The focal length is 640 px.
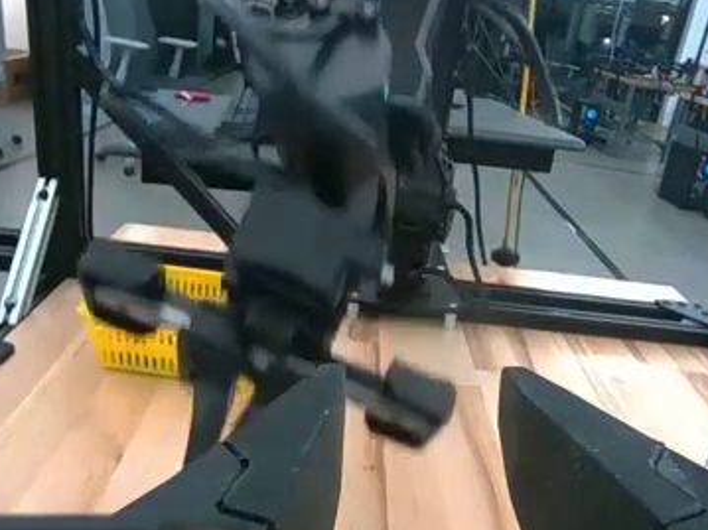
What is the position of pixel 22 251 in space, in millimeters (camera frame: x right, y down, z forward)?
(-316, -13, 618)

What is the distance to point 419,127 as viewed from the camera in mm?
358

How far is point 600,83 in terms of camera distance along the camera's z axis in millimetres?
5059

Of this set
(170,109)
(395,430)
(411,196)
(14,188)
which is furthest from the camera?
(14,188)

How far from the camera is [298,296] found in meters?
0.27

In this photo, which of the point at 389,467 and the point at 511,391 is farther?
the point at 389,467

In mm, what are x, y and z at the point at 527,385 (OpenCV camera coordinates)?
(26, 18, 94)

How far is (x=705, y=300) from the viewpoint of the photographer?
10.268 feet

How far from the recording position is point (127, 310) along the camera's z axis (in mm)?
311

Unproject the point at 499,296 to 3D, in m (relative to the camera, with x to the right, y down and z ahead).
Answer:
(0.172, 0.037, 0.744)

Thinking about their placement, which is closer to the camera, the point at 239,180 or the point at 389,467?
the point at 389,467

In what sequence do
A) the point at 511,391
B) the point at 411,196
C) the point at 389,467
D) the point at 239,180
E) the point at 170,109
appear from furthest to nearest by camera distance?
the point at 170,109 > the point at 239,180 > the point at 411,196 > the point at 389,467 > the point at 511,391

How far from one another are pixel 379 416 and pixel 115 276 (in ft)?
0.46

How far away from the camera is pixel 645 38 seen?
189.97 inches

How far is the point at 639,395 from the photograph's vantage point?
0.60 meters

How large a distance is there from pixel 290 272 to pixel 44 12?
478mm

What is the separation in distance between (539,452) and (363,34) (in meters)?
0.26

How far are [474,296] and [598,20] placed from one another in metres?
4.89

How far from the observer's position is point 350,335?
64.5 cm

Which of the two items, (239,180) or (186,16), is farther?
(186,16)

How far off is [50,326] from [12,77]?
3750mm

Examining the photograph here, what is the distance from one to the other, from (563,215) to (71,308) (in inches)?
137.22

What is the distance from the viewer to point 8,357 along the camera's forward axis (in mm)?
540
